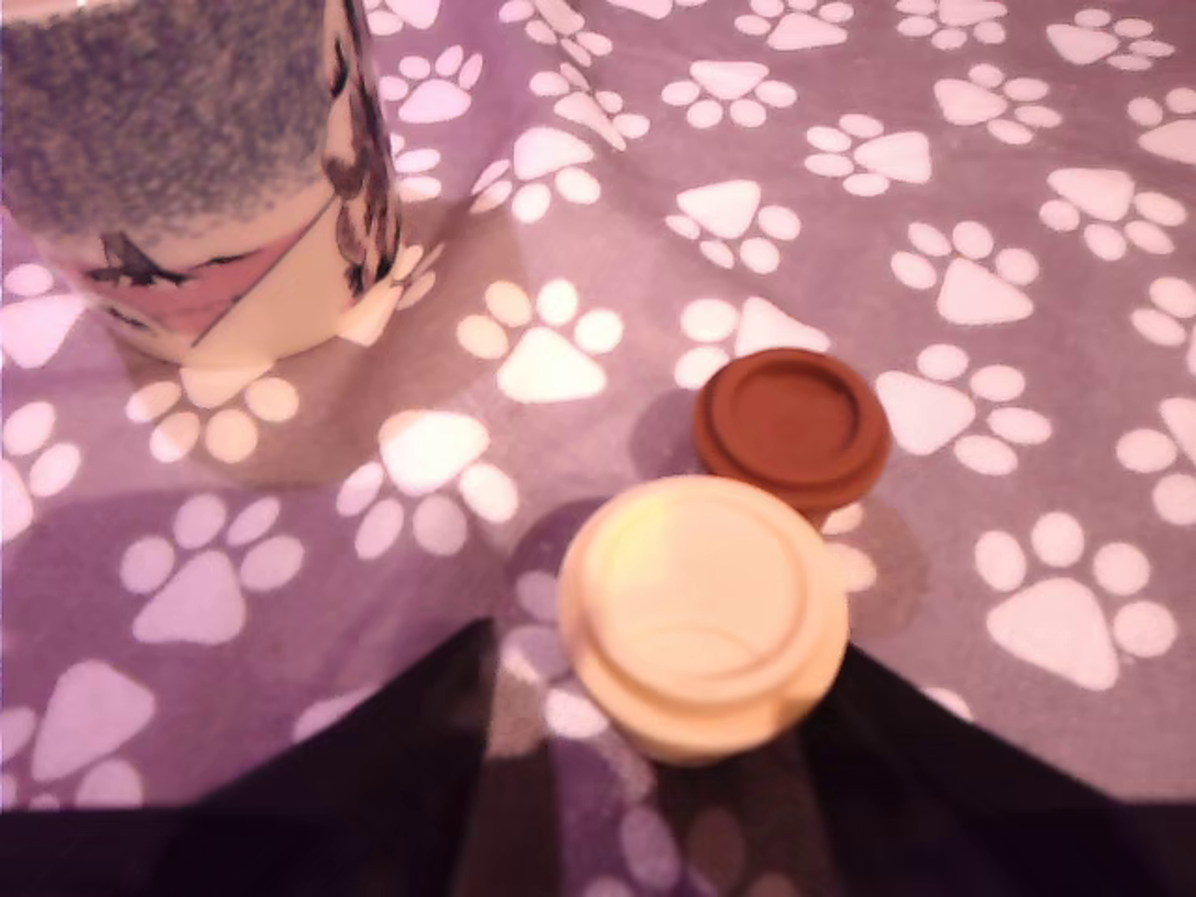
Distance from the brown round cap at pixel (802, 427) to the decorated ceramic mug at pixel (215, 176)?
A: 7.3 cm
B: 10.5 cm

B

